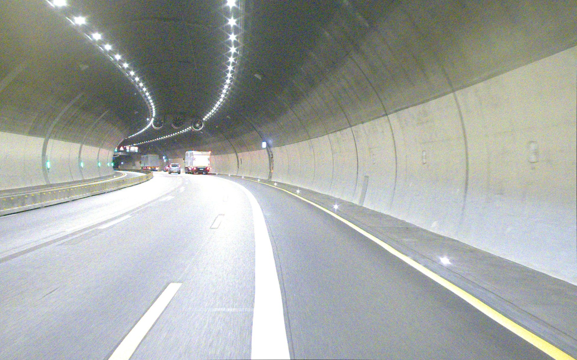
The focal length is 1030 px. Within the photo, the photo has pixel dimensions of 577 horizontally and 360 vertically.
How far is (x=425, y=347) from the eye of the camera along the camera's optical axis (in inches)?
347

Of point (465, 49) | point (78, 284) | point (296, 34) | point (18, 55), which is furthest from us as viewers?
point (18, 55)

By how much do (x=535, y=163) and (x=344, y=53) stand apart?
1715cm

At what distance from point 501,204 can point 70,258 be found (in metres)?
7.56

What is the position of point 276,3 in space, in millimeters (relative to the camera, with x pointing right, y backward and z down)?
(-324, -33381, -5592)

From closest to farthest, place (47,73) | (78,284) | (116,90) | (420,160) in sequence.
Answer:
(78,284) → (420,160) → (47,73) → (116,90)

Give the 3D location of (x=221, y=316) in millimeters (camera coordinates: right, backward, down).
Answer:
(-666, -10537, 1424)

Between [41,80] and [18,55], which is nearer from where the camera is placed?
[18,55]

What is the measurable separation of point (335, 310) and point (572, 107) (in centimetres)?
506

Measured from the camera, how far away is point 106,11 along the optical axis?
140 ft

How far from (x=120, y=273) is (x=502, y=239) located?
680cm

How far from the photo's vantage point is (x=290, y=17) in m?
34.5

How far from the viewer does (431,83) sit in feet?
76.1

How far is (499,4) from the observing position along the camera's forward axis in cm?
1525

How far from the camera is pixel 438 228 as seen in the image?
934 inches

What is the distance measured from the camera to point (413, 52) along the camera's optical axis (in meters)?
23.4

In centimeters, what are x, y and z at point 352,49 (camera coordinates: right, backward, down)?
(197, -3059, -374)

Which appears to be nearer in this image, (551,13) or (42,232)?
(551,13)

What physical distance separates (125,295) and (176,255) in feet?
17.6

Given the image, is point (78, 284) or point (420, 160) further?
point (420, 160)

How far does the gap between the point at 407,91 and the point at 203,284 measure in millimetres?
14841

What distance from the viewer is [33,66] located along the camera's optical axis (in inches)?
1856

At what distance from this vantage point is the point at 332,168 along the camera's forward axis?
55.8 metres
